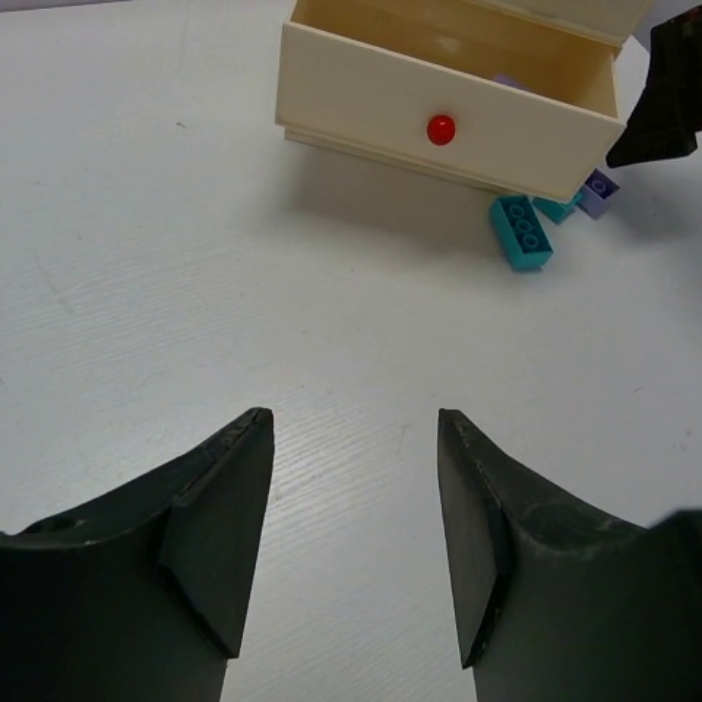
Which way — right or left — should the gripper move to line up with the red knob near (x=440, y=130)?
Right
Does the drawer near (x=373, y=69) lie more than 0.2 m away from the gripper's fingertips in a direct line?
Yes
